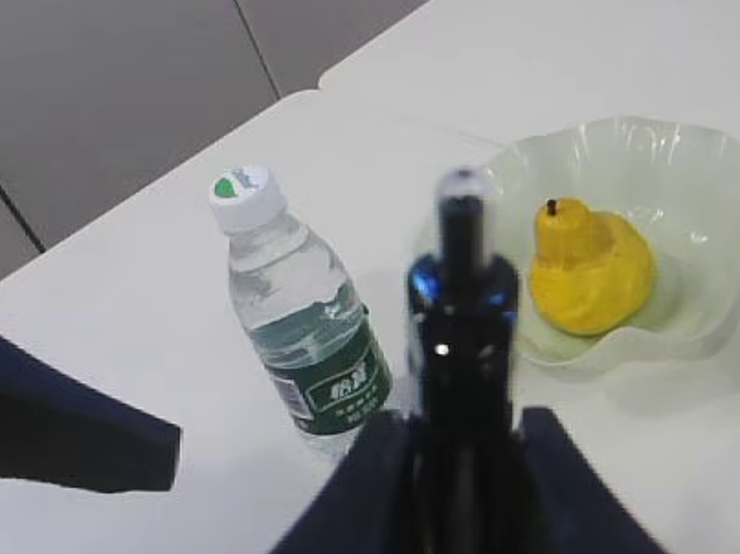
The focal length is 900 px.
**Which has more distance from the camera: the ruffled translucent plate at (x=698, y=191) or the yellow pear at (x=592, y=274)? Use a full sentence.**
From the camera's viewpoint, the farther of the yellow pear at (x=592, y=274) and the ruffled translucent plate at (x=698, y=191) is the ruffled translucent plate.

**Let's figure out how wide the yellow pear at (x=592, y=274) is. Measure in cm. Use a full sentence.**
The breadth of the yellow pear at (x=592, y=274) is about 7.1 cm.

